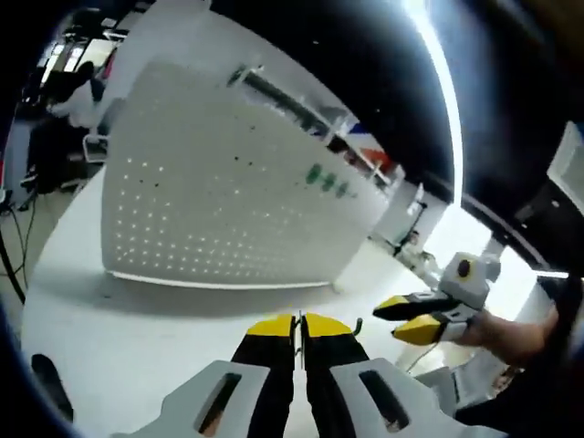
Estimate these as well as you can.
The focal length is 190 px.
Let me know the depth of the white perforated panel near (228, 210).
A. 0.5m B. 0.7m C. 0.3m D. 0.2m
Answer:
C.
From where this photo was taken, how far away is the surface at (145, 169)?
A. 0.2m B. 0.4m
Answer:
A.
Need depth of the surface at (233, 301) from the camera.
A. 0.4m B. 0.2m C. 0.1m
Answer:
A.
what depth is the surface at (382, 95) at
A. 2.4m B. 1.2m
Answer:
A.
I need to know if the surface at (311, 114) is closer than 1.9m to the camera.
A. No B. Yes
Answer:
A.
